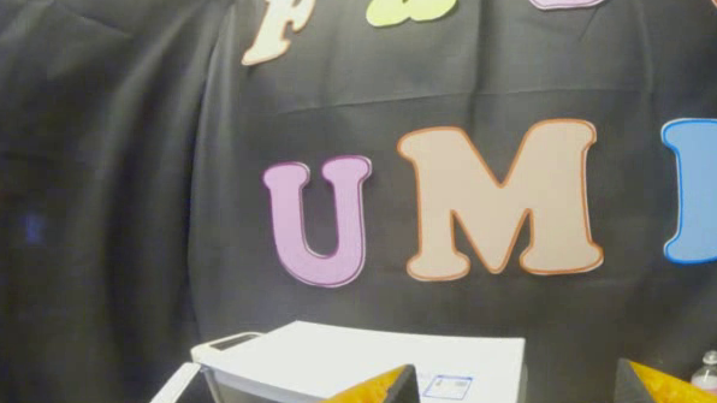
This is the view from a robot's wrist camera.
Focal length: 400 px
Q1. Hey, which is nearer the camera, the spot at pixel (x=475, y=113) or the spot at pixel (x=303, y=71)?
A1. The spot at pixel (x=475, y=113).

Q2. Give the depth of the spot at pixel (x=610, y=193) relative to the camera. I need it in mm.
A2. 589 mm.

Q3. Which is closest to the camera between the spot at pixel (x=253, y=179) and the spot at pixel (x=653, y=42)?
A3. The spot at pixel (x=653, y=42).

